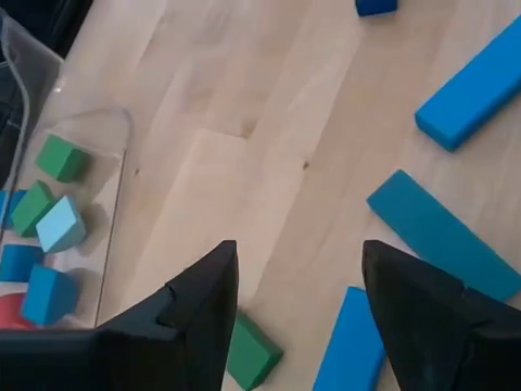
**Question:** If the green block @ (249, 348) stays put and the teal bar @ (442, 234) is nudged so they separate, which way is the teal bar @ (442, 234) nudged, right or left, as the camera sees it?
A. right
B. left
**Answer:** A

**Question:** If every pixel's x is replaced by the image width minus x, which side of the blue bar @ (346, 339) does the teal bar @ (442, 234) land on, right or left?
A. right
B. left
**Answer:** B

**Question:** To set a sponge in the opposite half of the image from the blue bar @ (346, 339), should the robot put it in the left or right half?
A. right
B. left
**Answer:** B

